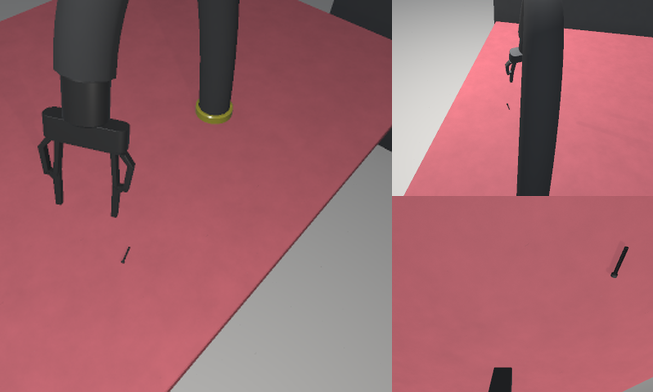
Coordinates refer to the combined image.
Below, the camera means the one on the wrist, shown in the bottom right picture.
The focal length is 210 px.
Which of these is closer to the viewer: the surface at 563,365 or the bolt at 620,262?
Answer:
the bolt at 620,262
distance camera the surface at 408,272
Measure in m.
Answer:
0.221 meters
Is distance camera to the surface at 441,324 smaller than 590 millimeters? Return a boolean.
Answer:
true
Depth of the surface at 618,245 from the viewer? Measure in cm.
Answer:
18.8 centimeters
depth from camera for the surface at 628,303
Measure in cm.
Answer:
23.3 centimeters
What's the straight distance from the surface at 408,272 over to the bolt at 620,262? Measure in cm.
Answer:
21.5 centimeters
